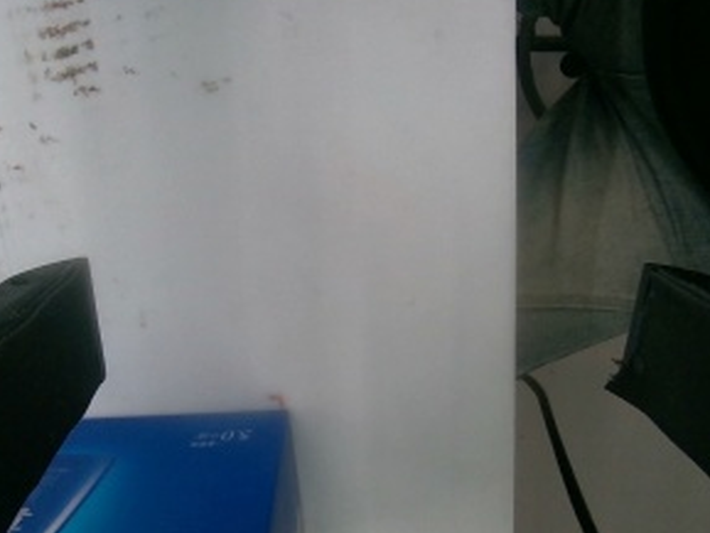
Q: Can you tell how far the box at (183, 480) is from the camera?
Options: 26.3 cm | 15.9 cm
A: 26.3 cm
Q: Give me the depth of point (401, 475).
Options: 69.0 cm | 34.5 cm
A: 34.5 cm
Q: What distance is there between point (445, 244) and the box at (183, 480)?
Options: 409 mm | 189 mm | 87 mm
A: 189 mm
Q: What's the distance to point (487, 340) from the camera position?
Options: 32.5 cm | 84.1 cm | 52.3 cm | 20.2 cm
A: 32.5 cm
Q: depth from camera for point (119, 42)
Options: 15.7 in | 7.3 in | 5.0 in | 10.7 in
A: 10.7 in
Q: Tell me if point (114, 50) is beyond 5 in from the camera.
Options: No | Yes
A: Yes
